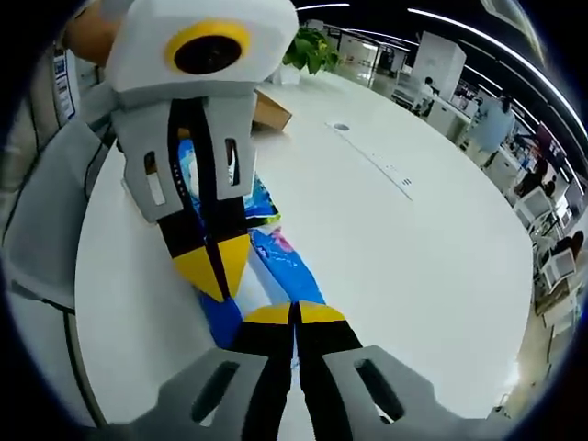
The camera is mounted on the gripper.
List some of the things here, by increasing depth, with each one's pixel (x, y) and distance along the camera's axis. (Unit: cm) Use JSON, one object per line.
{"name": "brown cardboard box", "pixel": [267, 112], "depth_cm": 30.7}
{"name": "white chair", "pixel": [406, 92], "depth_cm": 216.7}

